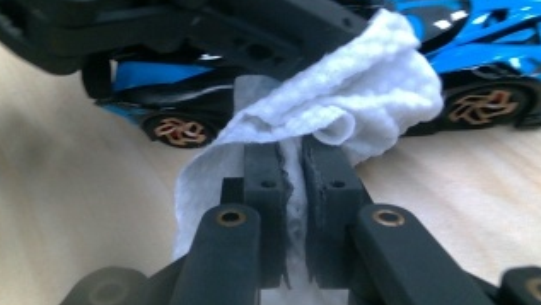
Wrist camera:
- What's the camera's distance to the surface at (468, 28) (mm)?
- 106 mm
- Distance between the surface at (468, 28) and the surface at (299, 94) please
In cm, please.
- 6.2 cm
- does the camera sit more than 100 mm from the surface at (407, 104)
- no
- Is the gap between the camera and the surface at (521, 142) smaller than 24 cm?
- yes
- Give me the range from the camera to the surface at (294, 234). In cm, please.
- 7.9 cm
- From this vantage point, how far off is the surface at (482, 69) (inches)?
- 3.8 in
